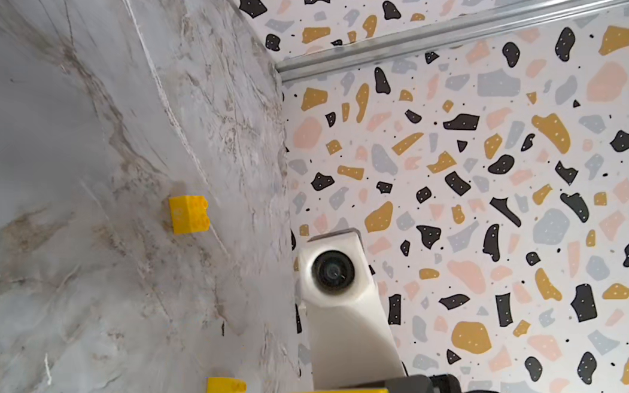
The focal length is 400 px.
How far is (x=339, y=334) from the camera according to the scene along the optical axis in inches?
7.87

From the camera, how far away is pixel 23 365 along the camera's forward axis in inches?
8.42

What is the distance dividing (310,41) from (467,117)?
0.999 feet

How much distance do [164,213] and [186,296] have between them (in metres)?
0.077

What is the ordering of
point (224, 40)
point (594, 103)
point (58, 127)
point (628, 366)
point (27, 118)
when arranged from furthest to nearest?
point (594, 103) > point (628, 366) > point (224, 40) > point (58, 127) > point (27, 118)

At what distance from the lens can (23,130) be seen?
0.810ft

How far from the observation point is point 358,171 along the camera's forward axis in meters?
0.770

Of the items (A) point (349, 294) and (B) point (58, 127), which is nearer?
(A) point (349, 294)

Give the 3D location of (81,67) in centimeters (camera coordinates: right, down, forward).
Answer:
(-16.5, -8.2, 30.2)

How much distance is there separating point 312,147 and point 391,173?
0.520 ft

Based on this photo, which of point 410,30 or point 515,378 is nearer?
point 515,378

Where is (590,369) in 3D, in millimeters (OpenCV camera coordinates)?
(462, 273, 641)

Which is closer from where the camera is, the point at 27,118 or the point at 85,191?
the point at 27,118

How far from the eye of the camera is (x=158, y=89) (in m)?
0.388

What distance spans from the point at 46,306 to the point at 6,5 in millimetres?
166

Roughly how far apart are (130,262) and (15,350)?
106 millimetres

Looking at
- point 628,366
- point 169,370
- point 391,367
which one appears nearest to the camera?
point 391,367

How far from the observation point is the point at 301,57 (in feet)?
2.627

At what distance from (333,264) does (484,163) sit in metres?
0.603

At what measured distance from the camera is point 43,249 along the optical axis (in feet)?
0.793

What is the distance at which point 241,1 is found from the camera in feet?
2.158

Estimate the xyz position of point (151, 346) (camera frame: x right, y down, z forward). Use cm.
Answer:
(-13.5, 11.6, 31.7)

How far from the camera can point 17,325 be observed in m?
0.216
